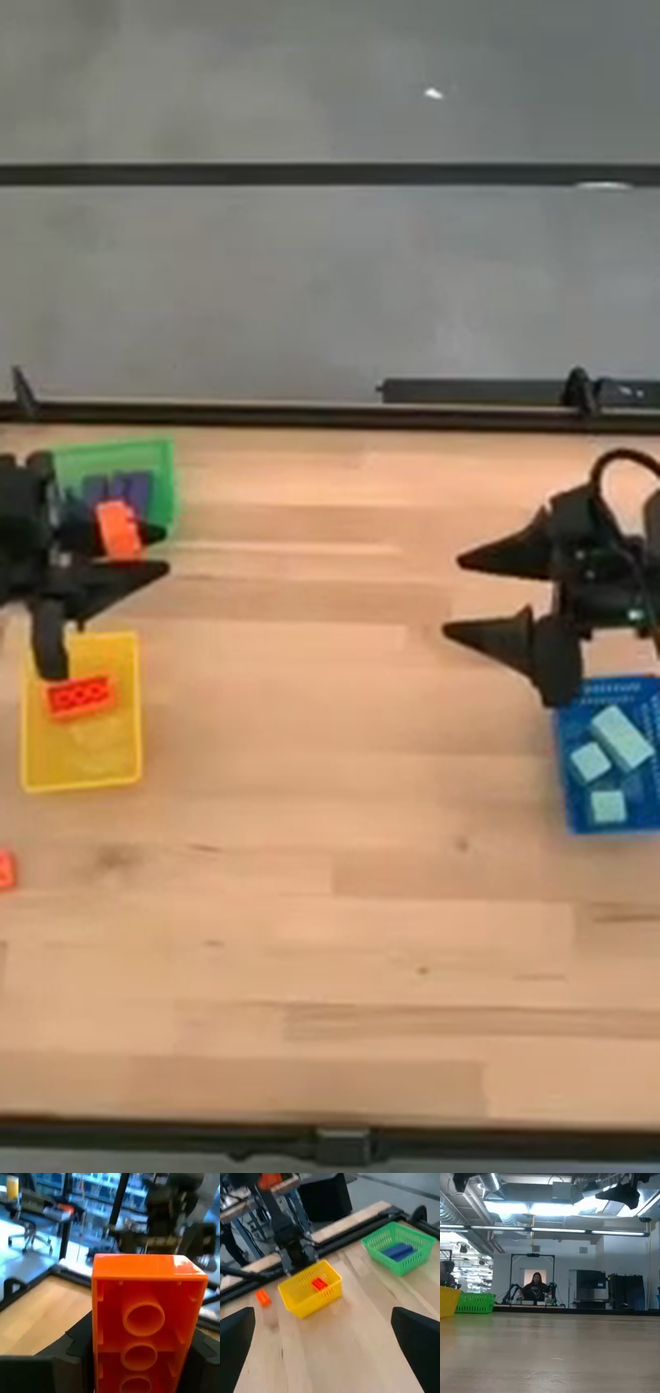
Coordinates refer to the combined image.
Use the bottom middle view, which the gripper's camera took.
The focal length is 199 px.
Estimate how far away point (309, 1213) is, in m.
2.761
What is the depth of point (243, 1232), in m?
1.883
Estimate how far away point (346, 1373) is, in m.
0.366
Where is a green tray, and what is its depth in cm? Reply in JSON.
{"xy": [399, 1247], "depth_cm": 53.0}
